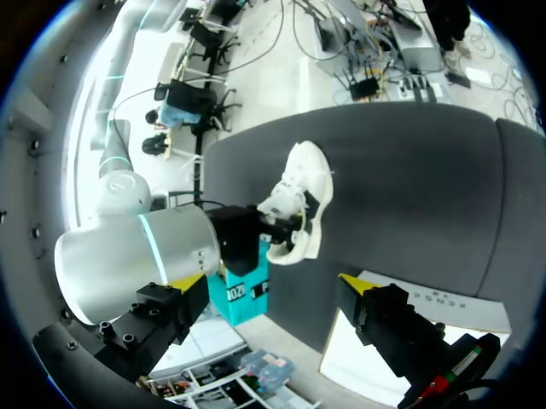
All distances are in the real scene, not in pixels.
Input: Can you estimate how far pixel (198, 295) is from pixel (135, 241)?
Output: 8.8 cm
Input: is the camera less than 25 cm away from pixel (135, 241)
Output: yes
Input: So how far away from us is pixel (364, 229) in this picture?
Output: 33.8 cm
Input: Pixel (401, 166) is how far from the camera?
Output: 26.9 cm
